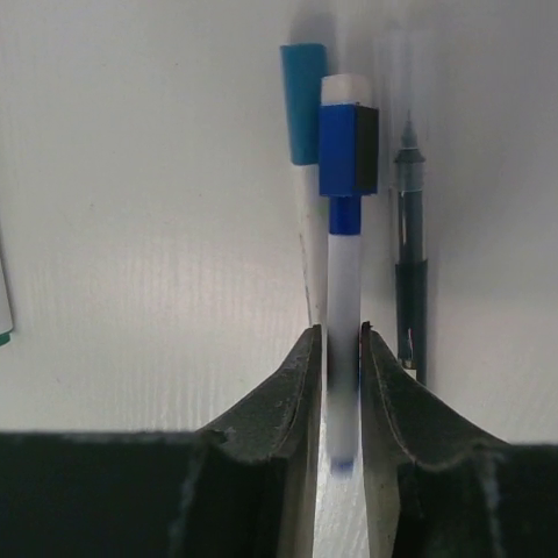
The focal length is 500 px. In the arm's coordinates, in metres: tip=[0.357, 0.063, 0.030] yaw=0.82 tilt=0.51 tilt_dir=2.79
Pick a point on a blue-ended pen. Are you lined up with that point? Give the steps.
Blue-ended pen: at (348, 115)
Where the gripper would land: (341, 336)
Offset right in the image ≈ 0.001 m
Offset up in the image ≈ 0.062 m
Image right, in the arm's axes = (cos(yaw), sin(yaw)) = (cos(0.82), sin(0.82)) = (0.682, 0.731)
Image up, in the arm's axes = (-sin(yaw), cos(yaw)) = (-0.731, 0.682)
Move = offset right · image right + offset up · image up = 0.001 · (0.682, 0.731) + 0.062 · (-0.731, 0.682) = (-0.045, 0.043) m
New position = tip + move = (0.357, 0.063) + (-0.045, 0.043) = (0.312, 0.106) m
Length of the move = √((-0.045)² + 0.043²) = 0.062 m
Lined up (within 0.02 m)? 0.062 ≥ 0.02, so no
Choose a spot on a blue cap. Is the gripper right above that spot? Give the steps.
Blue cap: at (303, 57)
Where the gripper would land: (341, 336)
Offset right in the image ≈ -0.013 m
Offset up in the image ≈ 0.075 m
Image right, in the arm's axes = (cos(yaw), sin(yaw)) = (cos(0.82), sin(0.82)) = (0.682, 0.731)
Image up, in the arm's axes = (-sin(yaw), cos(yaw)) = (-0.731, 0.682)
Move = offset right · image right + offset up · image up = -0.013 · (0.682, 0.731) + 0.075 · (-0.731, 0.682) = (-0.064, 0.042) m
New position = tip + move = (0.357, 0.063) + (-0.064, 0.042) = (0.293, 0.105) m
Length of the move = √((-0.064)² + 0.042²) = 0.077 m
Lined up (within 0.02 m)? 0.077 ≥ 0.02, so no
